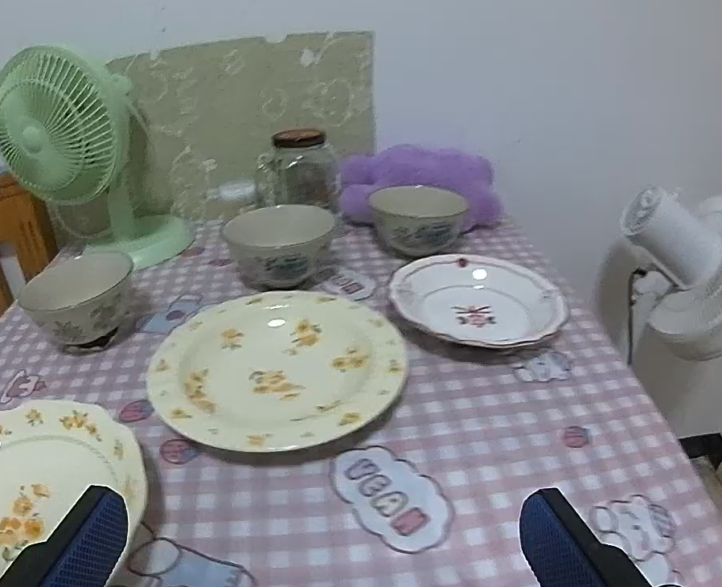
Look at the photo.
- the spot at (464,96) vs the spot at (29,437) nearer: The spot at (29,437).
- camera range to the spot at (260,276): 508 mm.
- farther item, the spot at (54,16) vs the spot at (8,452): The spot at (54,16).
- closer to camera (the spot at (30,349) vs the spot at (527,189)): The spot at (30,349).
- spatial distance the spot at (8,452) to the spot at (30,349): 185 mm.
